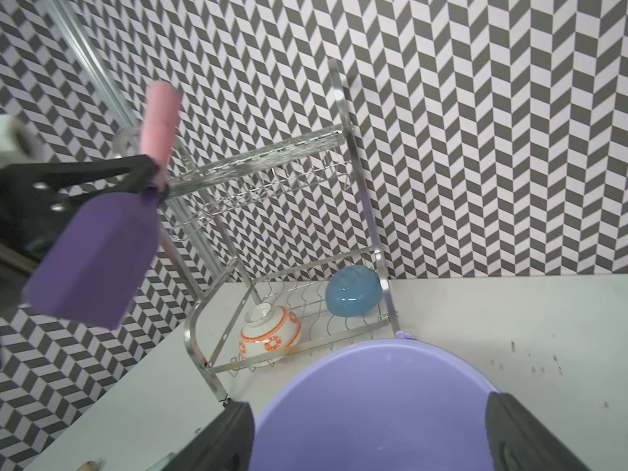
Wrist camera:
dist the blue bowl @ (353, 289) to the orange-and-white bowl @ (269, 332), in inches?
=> About 6 in.
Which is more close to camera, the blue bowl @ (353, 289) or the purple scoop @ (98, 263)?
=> the purple scoop
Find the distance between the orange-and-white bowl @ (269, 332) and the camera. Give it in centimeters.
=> 46 cm, roughly.
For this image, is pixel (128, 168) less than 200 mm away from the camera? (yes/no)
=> No
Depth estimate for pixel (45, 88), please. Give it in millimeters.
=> Depth: 661 mm.
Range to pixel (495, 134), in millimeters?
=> Somewhere near 418 mm.
